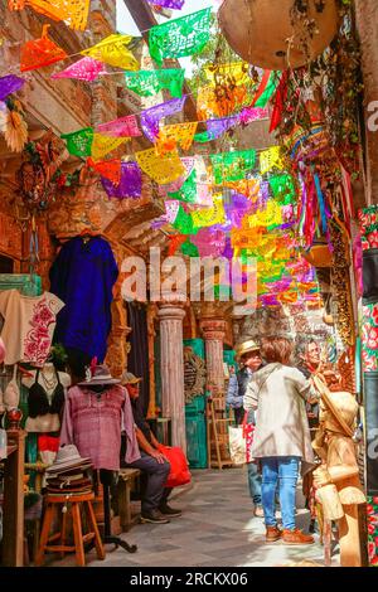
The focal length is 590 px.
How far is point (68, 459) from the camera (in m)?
4.875
